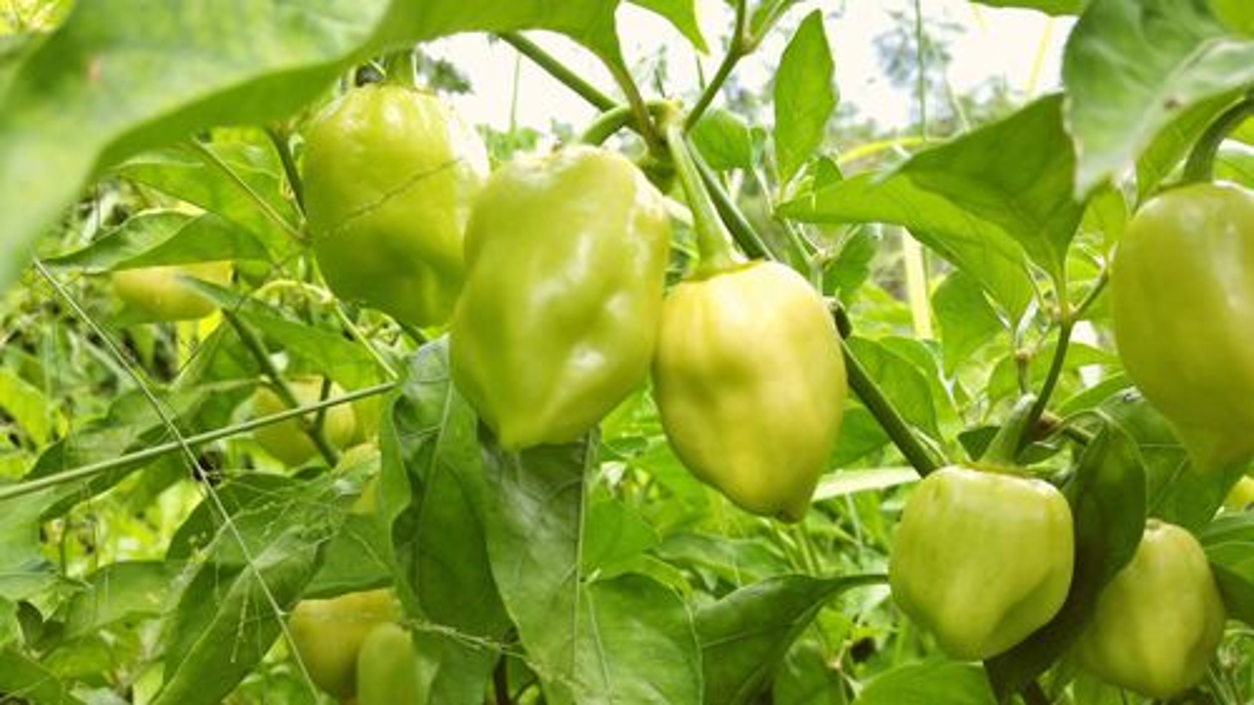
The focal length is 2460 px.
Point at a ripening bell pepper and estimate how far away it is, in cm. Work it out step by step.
Pixel: (560, 294)
Opposite edges: (520, 447), (595, 149)
Size in the image = sqrt((595 - 520)^2 + (447 - 149)^2) = 307 px
Actual size: about 5.2 cm
Distance = focal length * actual size / size in the image = 2460 * 5.2 / 307 = 41.7 cm
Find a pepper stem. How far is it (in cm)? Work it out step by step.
Pixel: (700, 204)
Opposite edges: (668, 116), (723, 267)
Size in the image = sqrt((723 - 668)^2 + (267 - 116)^2) = 161 px
Actual size: about 2.9 cm
Distance = focal length * actual size / size in the image = 2460 * 2.9 / 161 = 44.3 cm
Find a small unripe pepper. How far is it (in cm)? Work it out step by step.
Pixel: (981, 558)
Opposite edges: (939, 641), (1027, 477)
Size in the image = sqrt((1027 - 939)^2 + (641 - 477)^2) = 186 px
Actual size: about 3.4 cm
Distance = focal length * actual size / size in the image = 2460 * 3.4 / 186 = 45.0 cm
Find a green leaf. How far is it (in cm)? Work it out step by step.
Pixel: (442, 528)
Opposite edges: (420, 349), (465, 701)
Size in the image = sqrt((465 - 420)^2 + (701 - 349)^2) = 355 px
Actual size: about 6.9 cm
Distance = focal length * actual size / size in the image = 2460 * 6.9 / 355 = 47.8 cm
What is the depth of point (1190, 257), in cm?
40.9
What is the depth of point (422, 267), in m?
0.45
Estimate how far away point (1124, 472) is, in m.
0.47
